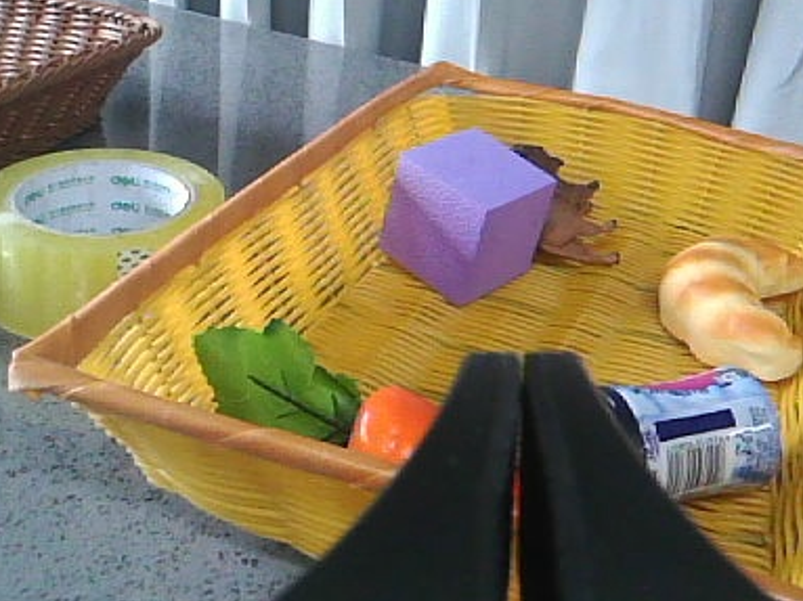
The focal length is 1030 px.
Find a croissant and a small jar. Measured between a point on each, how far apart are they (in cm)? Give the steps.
Croissant: pixel (715, 283), depth ≈ 50.2 cm
Small jar: pixel (705, 430), depth ≈ 38.7 cm
Difference in the image plane ≈ 5.0 cm
Depth difference = 50.2 - 38.7 = 11.5 cm
Total distance = √(difference in the image plane² + depth difference²) = √(5.0² + 11.5²) = 12.5 cm
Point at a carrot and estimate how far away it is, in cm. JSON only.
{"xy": [393, 421], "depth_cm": 36.3}
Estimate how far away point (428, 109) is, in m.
0.620
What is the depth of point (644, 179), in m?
0.632
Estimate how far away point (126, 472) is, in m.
0.394
